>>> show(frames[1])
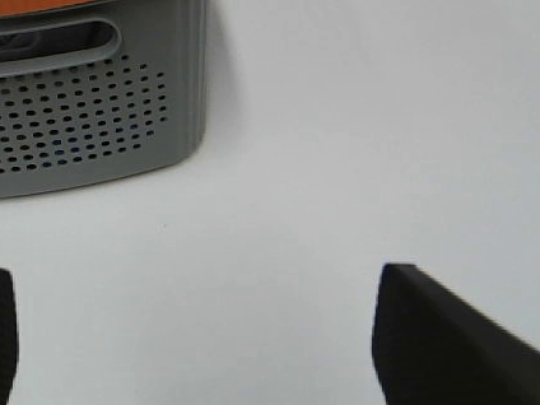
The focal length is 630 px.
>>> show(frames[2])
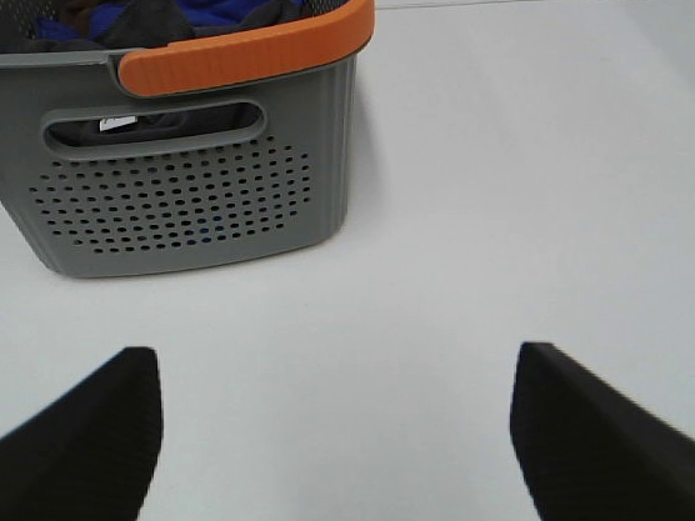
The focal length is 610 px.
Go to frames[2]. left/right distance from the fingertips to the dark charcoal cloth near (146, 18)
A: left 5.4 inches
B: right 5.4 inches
A

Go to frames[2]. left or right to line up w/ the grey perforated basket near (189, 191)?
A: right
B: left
B

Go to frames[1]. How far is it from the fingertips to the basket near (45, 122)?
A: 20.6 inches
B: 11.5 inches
B

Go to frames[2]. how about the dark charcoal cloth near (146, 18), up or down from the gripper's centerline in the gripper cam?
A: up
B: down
A

